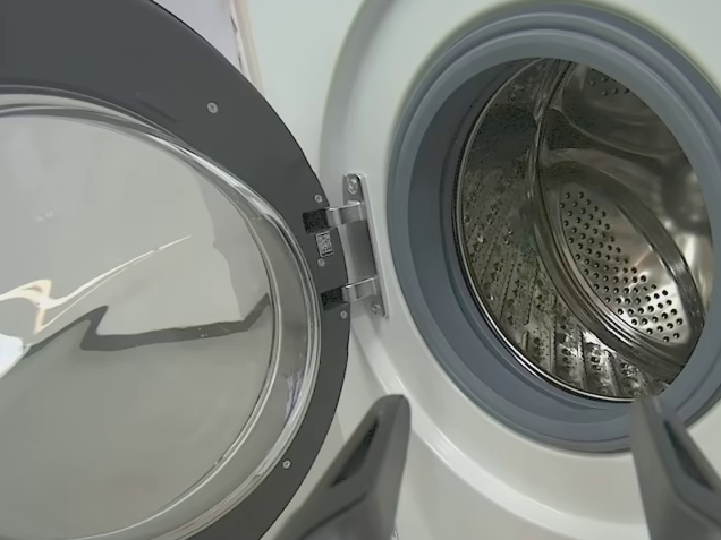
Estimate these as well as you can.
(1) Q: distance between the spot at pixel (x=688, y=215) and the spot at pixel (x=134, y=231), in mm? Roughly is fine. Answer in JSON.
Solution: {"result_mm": 606}
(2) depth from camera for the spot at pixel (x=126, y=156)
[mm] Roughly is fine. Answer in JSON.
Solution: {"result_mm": 483}
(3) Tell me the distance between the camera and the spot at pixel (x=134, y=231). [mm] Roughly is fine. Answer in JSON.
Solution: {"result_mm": 487}
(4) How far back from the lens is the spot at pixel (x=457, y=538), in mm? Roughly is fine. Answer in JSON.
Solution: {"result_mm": 584}
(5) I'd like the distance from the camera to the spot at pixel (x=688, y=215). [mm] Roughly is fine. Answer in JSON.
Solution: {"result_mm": 657}
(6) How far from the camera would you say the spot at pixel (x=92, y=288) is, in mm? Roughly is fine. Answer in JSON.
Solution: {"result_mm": 474}
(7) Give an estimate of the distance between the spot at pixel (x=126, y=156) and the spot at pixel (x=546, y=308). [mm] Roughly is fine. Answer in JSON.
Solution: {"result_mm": 552}
